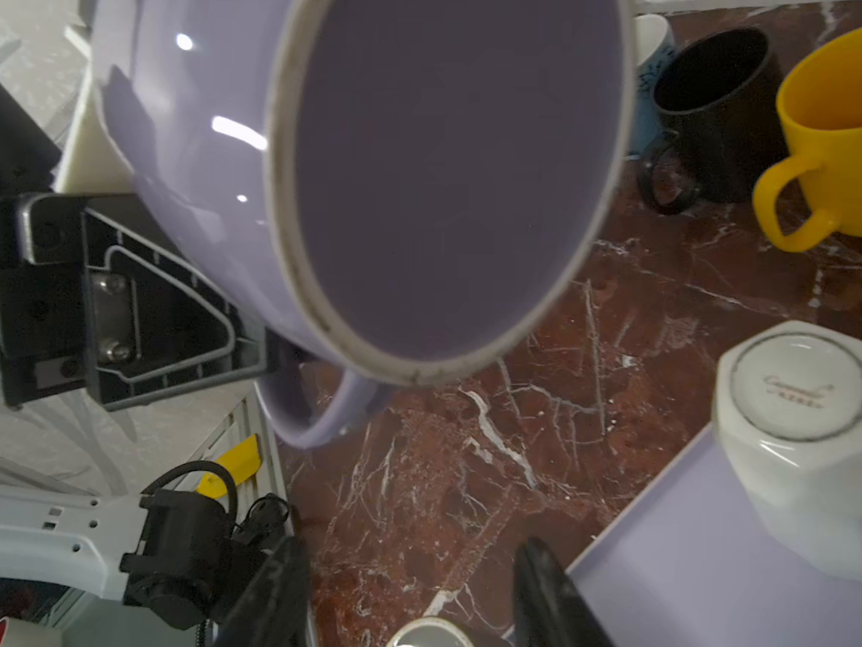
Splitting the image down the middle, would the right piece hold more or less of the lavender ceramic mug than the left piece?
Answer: Less
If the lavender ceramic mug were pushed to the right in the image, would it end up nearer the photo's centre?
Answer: Yes
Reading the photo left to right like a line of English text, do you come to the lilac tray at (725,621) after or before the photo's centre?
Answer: After
